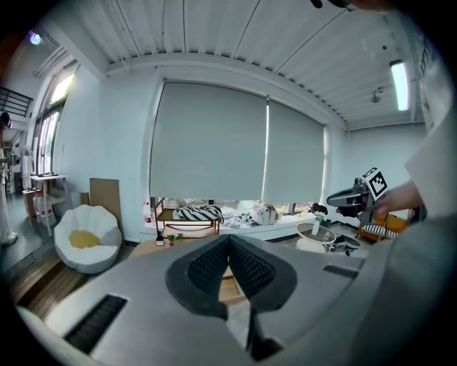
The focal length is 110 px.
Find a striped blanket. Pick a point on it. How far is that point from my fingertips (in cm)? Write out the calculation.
Where the fingertips would meet: pixel (236, 232), depth ≈ 11.0 cm
Striped blanket: pixel (208, 212), depth ≈ 108.0 cm
Forward = object depth - fingertip depth = 108.0 - 11.0 = 97.0 cm
Right of the fingertips ≈ -21.2 cm
Down from the fingertips ≈ 25.4 cm
Straight-line distance = √(forward² + right² + down²) = √(97.0² + (-21.2)² + 25.4²) = 102.5 cm
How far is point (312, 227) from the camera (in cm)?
144.1
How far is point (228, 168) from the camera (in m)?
1.58
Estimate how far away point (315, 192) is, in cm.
214.3
